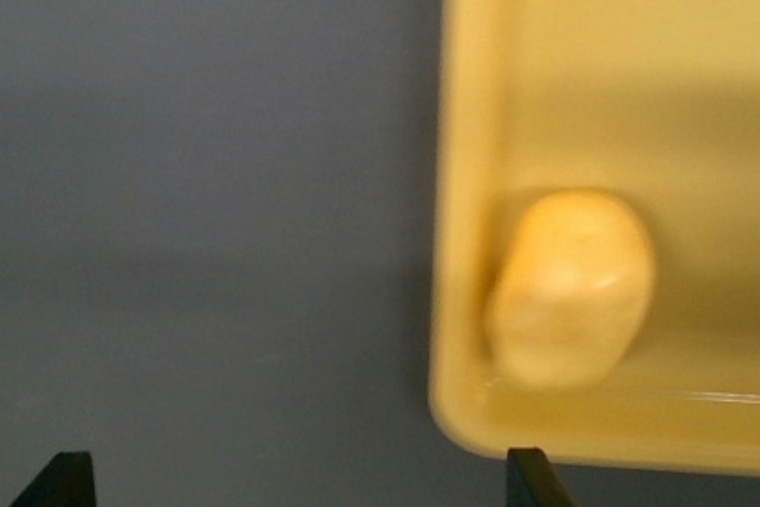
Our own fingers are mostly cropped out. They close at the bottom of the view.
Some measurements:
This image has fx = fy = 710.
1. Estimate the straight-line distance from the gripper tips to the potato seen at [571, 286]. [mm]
175 mm.
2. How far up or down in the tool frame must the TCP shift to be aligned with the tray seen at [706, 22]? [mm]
138 mm up.
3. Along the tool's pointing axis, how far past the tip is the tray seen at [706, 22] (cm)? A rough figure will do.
15 cm.
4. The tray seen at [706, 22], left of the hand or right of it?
Right.
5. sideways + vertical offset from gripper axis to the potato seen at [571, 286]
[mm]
105 mm to the right, 26 mm up.
